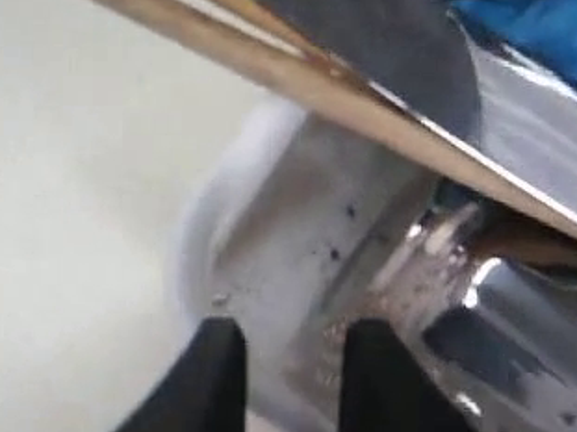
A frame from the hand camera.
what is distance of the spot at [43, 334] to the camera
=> about 20.6 cm
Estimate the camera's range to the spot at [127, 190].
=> about 21.1 cm
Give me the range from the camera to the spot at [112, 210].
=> about 21.0 cm
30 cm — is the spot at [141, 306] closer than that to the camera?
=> yes
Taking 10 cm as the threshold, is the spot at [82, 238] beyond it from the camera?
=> yes
